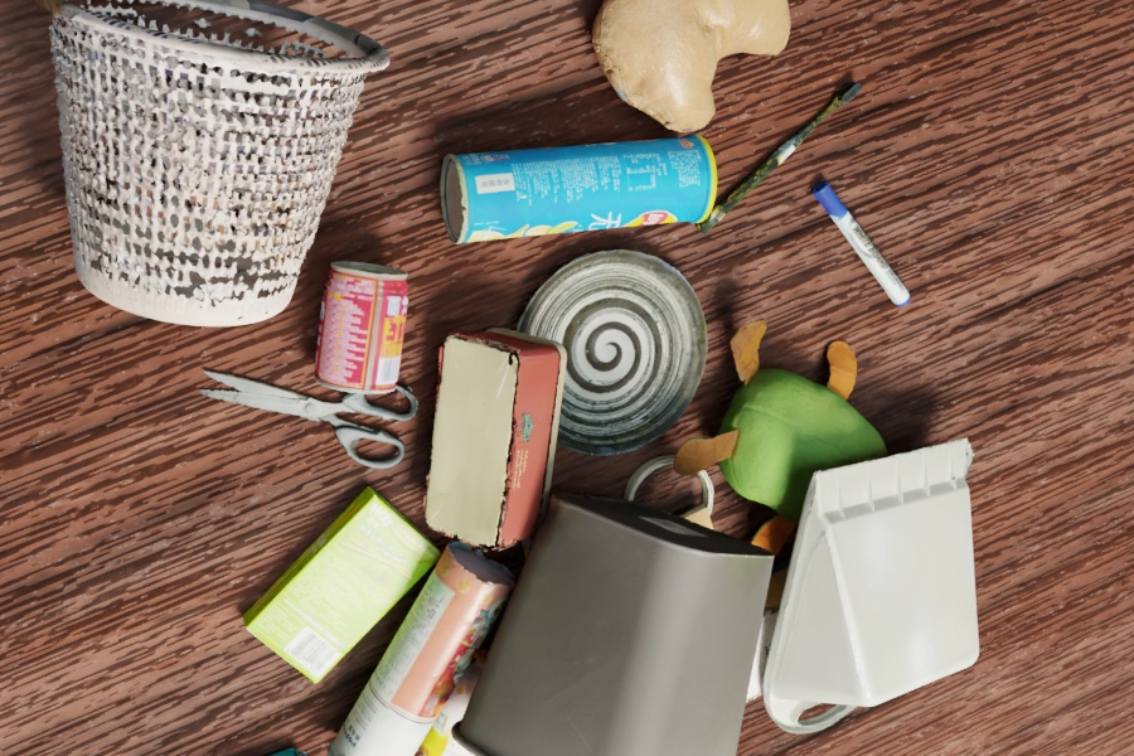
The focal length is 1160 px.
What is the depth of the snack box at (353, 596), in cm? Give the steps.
Edge pixels: (405, 518), (276, 653)
True size across the view ≈ 15.9 cm
Apparent size = √((405 - 276)² + (653 - 518)²) = 187 px
Depth = focal length × true size / apparent size = 1160 × 15.9 / 187 = 98.6 cm
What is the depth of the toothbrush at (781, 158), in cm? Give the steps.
Edge pixels: (698, 230), (859, 82)
True size across the view ≈ 18.7 cm
Apparent size = √((859 - 698)² + (230 - 82)²) = 219 px
Depth = focal length × true size / apparent size = 1160 × 18.7 / 219 = 99.1 cm
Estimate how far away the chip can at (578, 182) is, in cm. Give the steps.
Edge pixels: (441, 199), (718, 179)
True size across the view ≈ 22.1 cm
Apparent size = √((718 - 441)² + (199 - 179)²) = 278 px
Depth = focal length × true size / apparent size = 1160 × 22.1 / 278 = 92.2 cm
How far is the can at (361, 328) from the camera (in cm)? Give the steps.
Edge pixels: (370, 263), (354, 392)
True size across the view ≈ 10.2 cm
Apparent size = √((370 - 354)² + (392 - 263)²) = 130 px
Depth = focal length × true size / apparent size = 1160 × 10.2 / 130 = 91.0 cm
